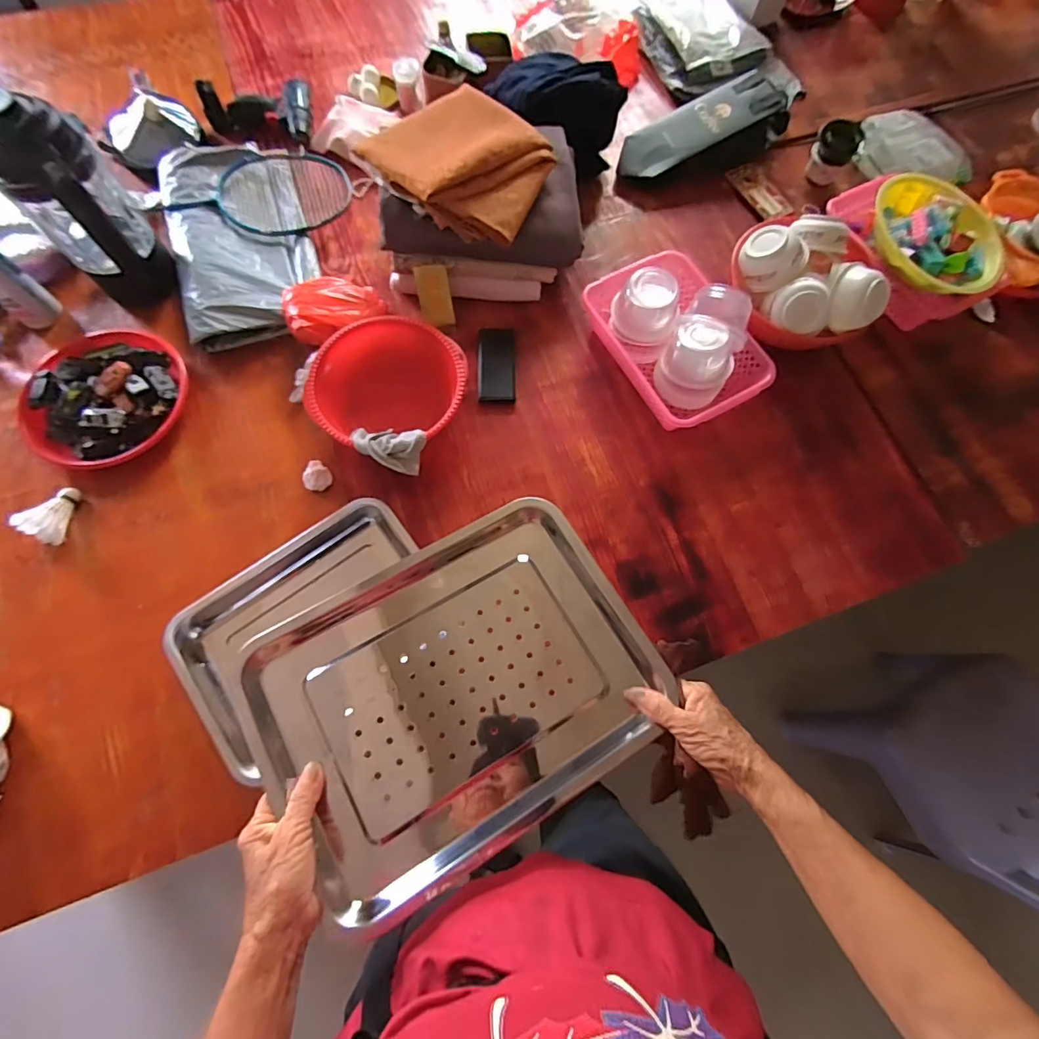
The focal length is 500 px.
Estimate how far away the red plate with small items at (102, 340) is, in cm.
81.0
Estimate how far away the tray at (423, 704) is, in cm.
46.8
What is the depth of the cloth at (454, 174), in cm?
80.1
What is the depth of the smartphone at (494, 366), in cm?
87.5
